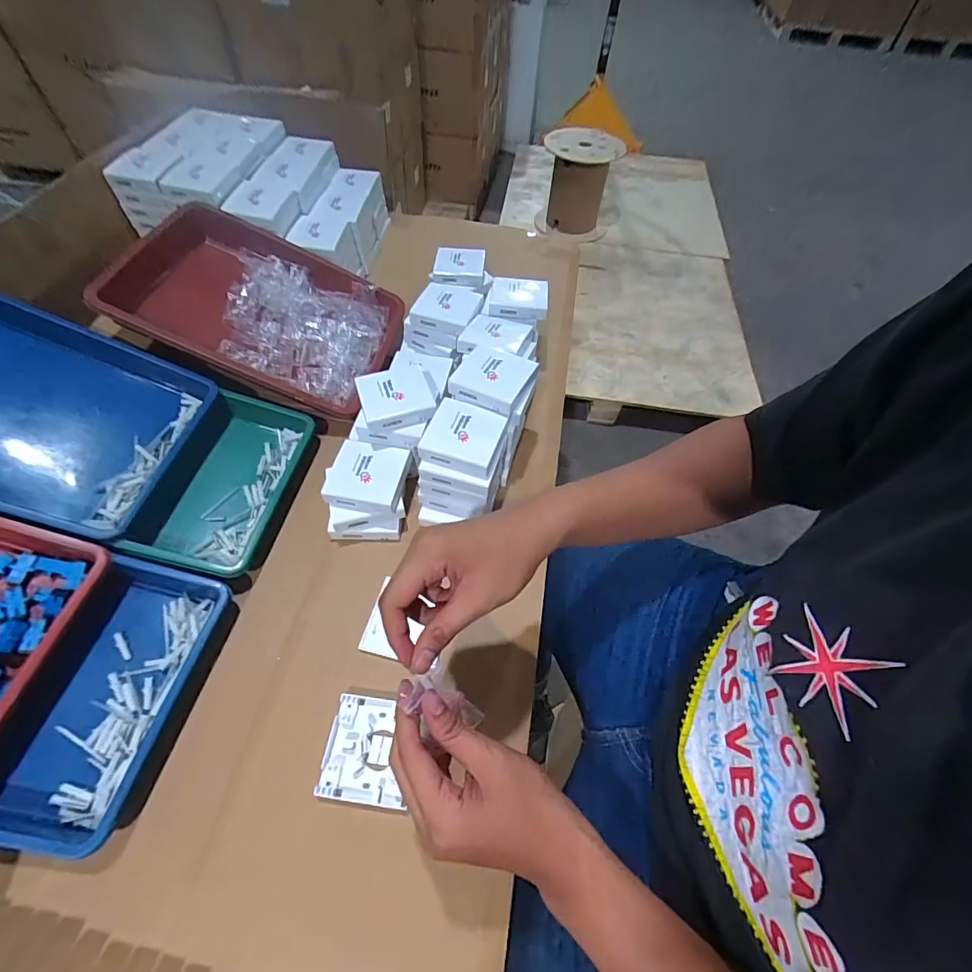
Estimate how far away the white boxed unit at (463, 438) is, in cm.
53.5
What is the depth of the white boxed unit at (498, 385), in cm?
56.2
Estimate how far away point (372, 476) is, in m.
0.540
